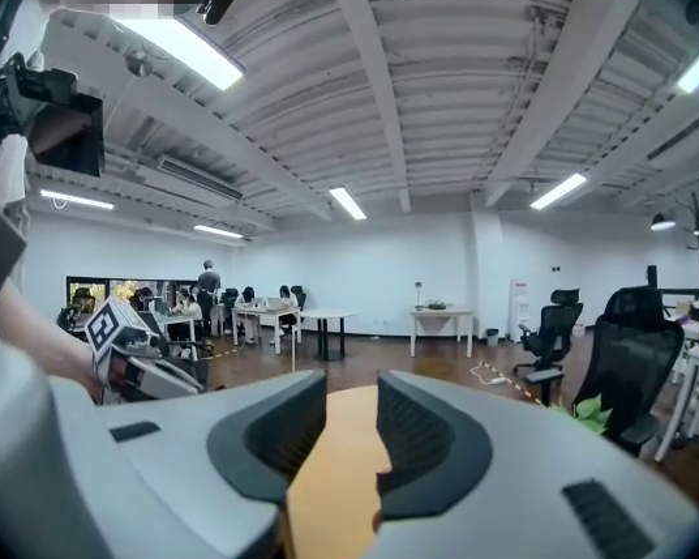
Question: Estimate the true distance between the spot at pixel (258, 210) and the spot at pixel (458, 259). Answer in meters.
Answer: Close to 4.578 m.

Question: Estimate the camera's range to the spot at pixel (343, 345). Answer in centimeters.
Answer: Its depth is about 335.6 cm.

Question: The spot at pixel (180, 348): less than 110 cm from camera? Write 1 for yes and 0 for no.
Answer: 0

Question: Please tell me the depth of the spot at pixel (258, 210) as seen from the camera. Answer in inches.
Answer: Approximately 168.3 in.

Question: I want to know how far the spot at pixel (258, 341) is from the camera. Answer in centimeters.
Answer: Close to 402.1 cm.

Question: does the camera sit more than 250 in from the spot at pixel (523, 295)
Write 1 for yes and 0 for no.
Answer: 0

